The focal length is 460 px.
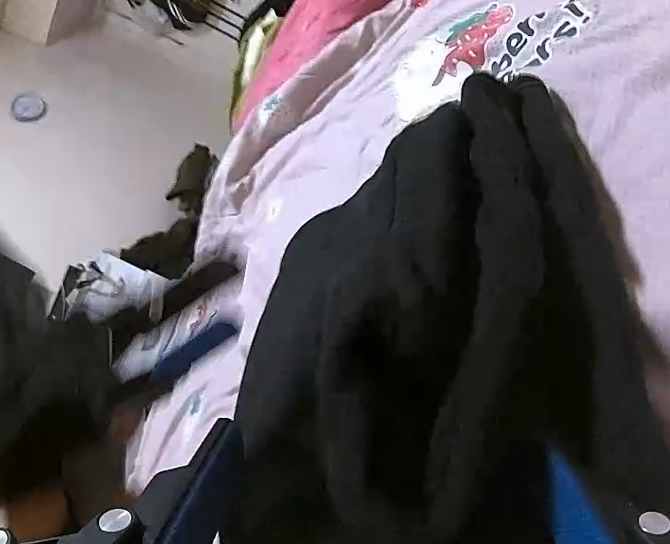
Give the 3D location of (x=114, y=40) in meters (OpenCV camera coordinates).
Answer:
(-1.743, -1.812, 2.956)

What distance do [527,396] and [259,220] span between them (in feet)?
1.775

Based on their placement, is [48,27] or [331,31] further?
[48,27]

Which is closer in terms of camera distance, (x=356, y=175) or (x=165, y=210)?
(x=356, y=175)

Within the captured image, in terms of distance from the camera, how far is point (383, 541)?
112 millimetres

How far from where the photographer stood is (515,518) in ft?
0.338

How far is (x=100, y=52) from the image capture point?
2821 mm

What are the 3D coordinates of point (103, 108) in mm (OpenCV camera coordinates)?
(-1517, -1075, 2588)

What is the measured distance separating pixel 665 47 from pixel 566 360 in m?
0.154

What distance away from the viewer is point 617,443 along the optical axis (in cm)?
9.5

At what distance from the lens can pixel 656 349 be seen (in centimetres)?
10.9

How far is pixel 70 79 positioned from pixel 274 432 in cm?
327.7

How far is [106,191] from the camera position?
7.610 feet

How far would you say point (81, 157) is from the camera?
232.7 centimetres

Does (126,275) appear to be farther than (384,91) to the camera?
Yes

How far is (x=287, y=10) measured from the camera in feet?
3.221

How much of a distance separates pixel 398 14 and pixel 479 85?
0.499 metres

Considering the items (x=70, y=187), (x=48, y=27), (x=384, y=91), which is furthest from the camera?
(x=48, y=27)

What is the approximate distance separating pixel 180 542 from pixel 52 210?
250.0 centimetres

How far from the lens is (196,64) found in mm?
3258

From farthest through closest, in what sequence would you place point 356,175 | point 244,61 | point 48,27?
point 48,27 > point 244,61 > point 356,175

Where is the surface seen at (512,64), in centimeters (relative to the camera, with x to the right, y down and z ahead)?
(10.9, -13.5, 25.8)

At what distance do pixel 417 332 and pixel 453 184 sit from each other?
5.9 cm
